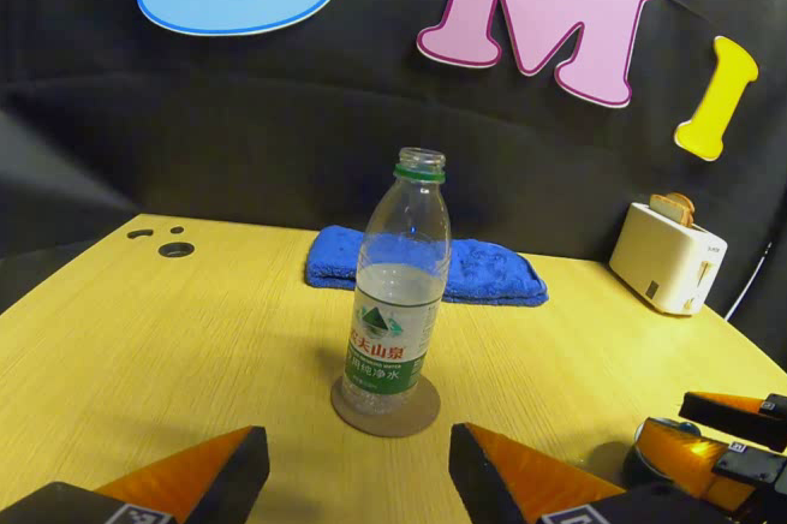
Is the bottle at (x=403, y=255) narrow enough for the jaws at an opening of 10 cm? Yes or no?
Yes
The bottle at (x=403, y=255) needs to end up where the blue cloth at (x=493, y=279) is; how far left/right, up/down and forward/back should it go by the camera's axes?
Right 15.1 cm; down 3.5 cm; forward 29.0 cm
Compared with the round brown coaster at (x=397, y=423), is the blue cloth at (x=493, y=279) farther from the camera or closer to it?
Farther
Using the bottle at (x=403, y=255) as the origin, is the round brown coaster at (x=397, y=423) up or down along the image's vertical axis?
Down
